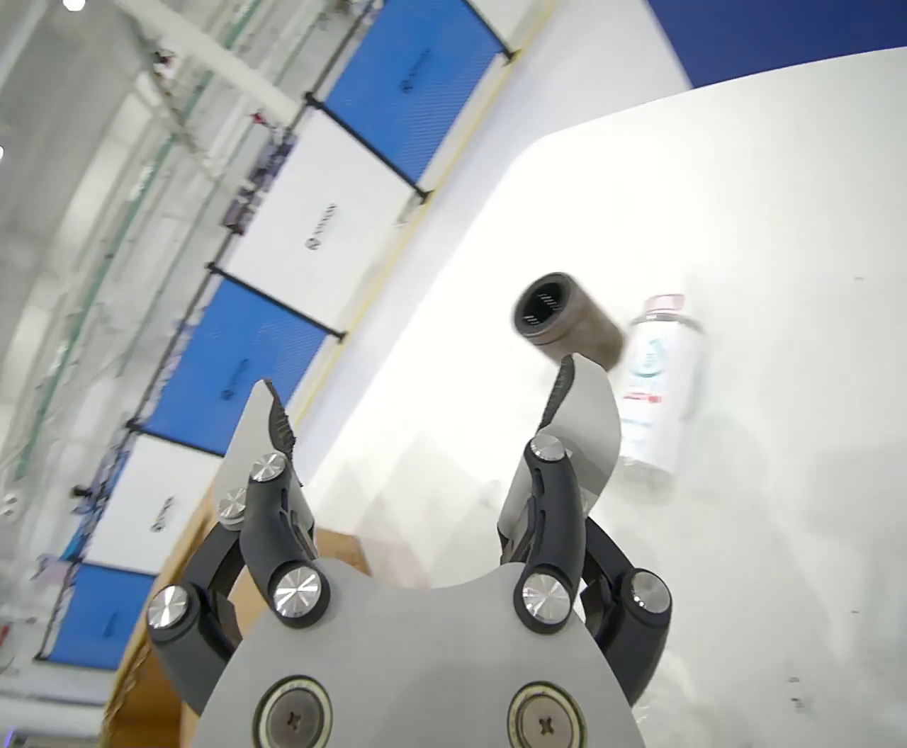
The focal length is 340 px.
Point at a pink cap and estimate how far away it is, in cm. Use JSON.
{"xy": [665, 303], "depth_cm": 19.7}
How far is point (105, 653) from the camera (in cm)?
286.0
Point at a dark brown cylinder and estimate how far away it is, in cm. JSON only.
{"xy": [567, 324], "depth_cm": 21.8}
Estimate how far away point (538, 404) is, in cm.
28.8
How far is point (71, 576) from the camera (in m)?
2.677
